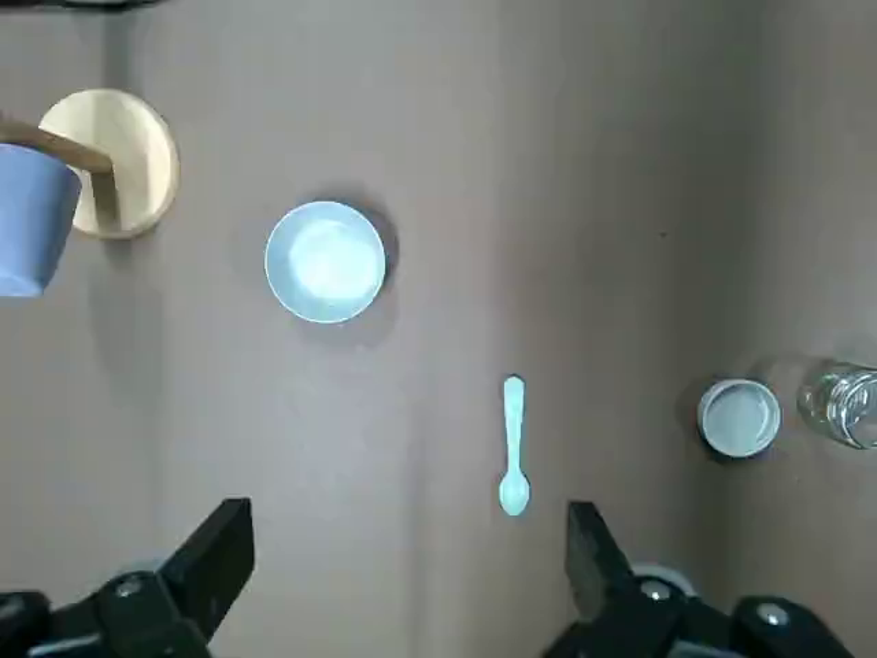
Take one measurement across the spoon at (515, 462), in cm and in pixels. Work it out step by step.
True span ≈ 16.0 cm
Endpoints: (513, 516), (520, 377)
Span in pixels = sqrt((520 - 513)^2 + (516 - 377)^2) = 139 px
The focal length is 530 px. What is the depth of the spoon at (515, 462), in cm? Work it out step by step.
Distance = focal length * true span / span in pixels = 530 * 16.0 / 139 = 61.0 cm
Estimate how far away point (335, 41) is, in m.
0.543
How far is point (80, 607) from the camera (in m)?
0.097
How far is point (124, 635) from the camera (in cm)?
7.9
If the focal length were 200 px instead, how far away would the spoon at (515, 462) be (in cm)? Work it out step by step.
Distance = focal length * true span / span in pixels = 200 * 16.0 / 139 = 23.0 cm
